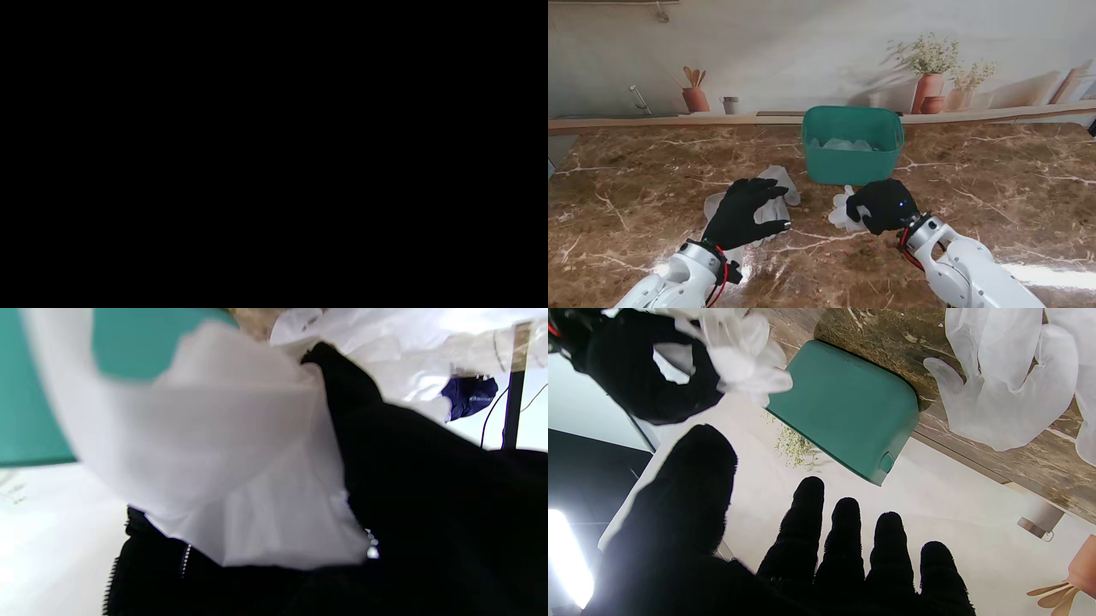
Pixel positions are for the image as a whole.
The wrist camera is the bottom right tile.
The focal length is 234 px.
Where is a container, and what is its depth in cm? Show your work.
Location: (843, 406)
Edge pixels: (820, 448), (872, 363)
Size in pixels = √((872 - 820)² + (448 - 363)²) = 100 px
True size ≈ 14.6 cm
Depth = focal length × true size / size in pixels = 234 × 14.6 / 100 = 34.2 cm
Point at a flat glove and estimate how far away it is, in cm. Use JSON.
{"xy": [1005, 389], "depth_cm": 18.6}
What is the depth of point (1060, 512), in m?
0.46
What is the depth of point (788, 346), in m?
0.53
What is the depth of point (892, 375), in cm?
32.9
